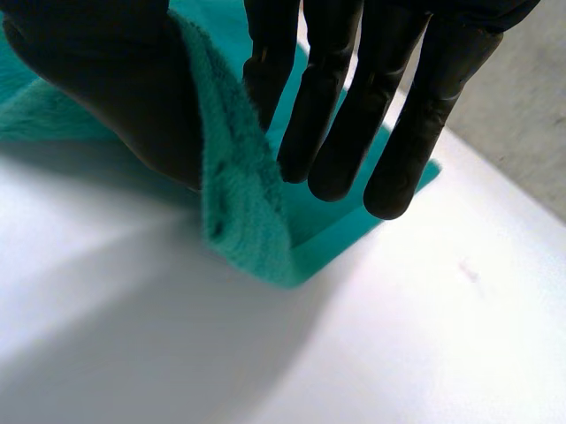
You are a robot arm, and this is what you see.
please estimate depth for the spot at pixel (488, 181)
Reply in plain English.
49.8 centimeters or so.
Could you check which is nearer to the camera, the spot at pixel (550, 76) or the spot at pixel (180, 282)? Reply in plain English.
It looks like the spot at pixel (180, 282) is nearer.
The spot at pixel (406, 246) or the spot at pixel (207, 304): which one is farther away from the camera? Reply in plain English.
The spot at pixel (406, 246) is further away.
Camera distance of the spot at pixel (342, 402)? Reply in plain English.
The spot at pixel (342, 402) sits about 15.1 centimeters away.
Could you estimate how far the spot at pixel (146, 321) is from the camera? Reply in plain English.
Its depth is about 14.4 centimeters.
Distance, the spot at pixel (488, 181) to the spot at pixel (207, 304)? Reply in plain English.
It comes to 48.3 centimeters.
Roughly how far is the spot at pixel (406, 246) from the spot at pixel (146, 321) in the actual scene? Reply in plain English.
18.9 centimeters or so.
